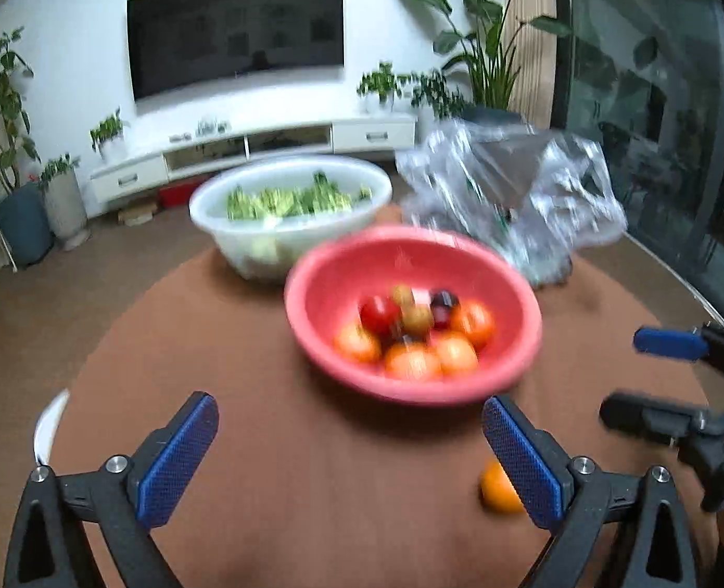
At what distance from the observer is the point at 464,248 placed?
0.294m

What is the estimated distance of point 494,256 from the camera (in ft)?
0.920

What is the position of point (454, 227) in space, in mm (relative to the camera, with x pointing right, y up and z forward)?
(98, 71, 325)

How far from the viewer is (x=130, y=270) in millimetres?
1220

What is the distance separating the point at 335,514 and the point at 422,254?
0.791 feet

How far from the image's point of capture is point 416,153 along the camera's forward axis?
1.191ft

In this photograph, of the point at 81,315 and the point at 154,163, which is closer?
the point at 81,315

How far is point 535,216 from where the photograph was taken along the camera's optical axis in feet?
0.958

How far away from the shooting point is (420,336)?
0.244 metres

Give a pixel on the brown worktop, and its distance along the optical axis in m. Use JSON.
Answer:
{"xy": [308, 544], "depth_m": 0.143}

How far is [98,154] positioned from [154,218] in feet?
2.011

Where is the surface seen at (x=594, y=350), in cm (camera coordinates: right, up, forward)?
(23.7, -5.5, 26.1)

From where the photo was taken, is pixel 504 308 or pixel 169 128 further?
pixel 169 128

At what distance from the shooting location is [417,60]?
70.36 inches

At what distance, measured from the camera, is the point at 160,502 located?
0.058 meters

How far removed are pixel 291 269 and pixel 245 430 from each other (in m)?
0.162

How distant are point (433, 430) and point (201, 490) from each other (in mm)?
165

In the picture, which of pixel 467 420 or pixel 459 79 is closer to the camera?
pixel 467 420
